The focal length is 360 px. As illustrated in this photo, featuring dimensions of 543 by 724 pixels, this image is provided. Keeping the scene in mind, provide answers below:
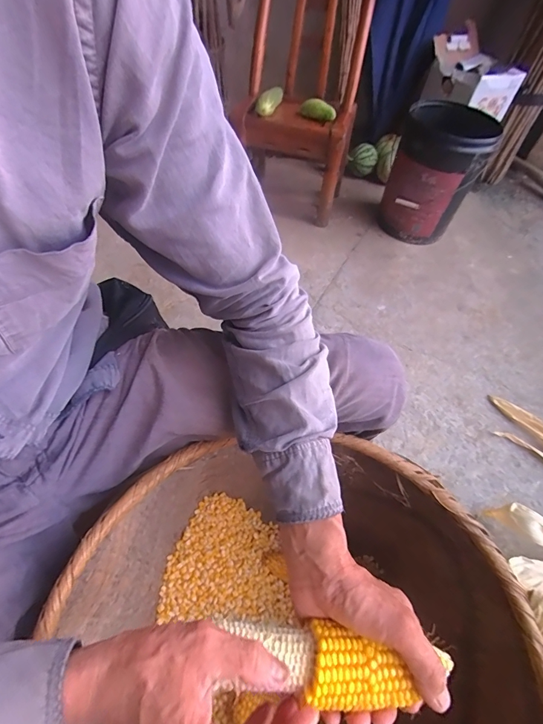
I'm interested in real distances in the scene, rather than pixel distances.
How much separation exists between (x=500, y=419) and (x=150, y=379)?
0.928 metres

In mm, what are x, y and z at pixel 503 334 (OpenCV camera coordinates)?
(717, -85, 1110)

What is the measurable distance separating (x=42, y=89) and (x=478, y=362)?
45.97 inches

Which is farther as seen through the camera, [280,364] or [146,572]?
[146,572]

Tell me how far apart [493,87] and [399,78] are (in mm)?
376

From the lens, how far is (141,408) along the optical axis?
1.302 ft

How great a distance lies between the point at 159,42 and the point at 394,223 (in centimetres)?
131.8

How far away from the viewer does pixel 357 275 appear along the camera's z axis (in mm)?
1236

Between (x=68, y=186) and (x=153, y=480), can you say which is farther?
(x=153, y=480)

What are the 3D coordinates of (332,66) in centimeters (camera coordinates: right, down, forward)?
(24.7, -118.9, 144.8)

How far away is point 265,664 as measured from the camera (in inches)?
9.75

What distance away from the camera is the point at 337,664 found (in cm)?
26.0

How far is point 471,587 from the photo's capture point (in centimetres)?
48.6

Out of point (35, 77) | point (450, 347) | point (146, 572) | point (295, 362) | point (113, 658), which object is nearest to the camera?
point (35, 77)

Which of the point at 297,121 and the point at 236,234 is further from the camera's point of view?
the point at 297,121

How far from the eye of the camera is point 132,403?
1.297ft

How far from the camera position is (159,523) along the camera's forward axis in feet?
1.920

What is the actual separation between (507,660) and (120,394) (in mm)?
520

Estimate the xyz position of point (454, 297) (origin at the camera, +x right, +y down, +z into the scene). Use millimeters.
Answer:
(607, -216, 1193)

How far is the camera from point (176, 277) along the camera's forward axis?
1.025 ft

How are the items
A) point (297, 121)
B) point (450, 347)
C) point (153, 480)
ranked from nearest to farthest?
1. point (153, 480)
2. point (450, 347)
3. point (297, 121)

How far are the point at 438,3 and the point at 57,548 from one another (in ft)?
6.517

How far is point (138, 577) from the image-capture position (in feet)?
1.724
